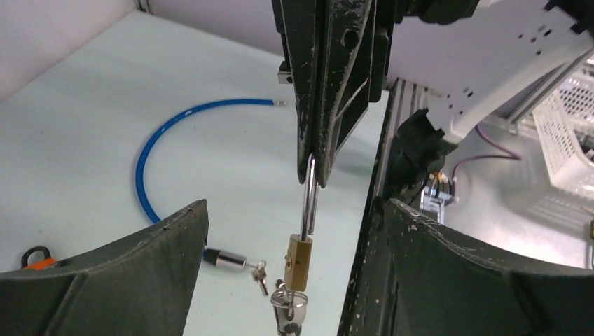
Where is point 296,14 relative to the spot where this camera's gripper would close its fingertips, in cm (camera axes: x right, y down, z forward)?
(0.0, -10.1, 1.0)

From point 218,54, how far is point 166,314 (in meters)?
0.73

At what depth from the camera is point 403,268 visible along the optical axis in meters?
0.12

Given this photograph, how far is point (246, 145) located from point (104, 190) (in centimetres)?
24.8

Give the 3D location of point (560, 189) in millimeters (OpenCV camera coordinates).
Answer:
(554, 44, 632)

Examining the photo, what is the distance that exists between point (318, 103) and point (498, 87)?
35.1 centimetres

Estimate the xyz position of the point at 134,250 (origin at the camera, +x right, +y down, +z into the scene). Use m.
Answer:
(-0.047, 0.023, 0.086)

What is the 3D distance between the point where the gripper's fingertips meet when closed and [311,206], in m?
0.02

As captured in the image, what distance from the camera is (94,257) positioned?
0.265 ft

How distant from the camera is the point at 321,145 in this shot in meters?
0.17

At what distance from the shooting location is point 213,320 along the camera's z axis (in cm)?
40.4

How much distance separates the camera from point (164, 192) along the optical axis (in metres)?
0.50

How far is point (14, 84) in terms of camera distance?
0.58 m

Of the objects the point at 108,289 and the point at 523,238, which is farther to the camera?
the point at 523,238

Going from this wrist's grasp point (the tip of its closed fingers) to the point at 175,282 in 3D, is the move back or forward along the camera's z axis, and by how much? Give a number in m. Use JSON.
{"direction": "back", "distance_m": 0.043}

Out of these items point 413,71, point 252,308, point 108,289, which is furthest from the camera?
point 413,71

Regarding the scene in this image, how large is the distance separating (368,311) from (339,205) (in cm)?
17.8

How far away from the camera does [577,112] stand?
78.8cm

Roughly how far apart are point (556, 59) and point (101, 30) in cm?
89.6

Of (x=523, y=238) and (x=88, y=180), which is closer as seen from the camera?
(x=88, y=180)

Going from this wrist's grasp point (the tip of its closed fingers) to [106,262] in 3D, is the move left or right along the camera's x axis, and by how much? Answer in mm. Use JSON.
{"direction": "left", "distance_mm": 47}

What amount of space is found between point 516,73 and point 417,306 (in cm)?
40.1

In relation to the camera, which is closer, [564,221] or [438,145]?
[438,145]

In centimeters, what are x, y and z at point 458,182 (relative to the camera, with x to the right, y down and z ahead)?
(32.1, 2.8, 60.5)

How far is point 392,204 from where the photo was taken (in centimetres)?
13.3

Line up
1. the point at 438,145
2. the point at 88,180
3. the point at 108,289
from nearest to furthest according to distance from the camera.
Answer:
1. the point at 108,289
2. the point at 438,145
3. the point at 88,180

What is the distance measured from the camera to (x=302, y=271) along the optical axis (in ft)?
0.53
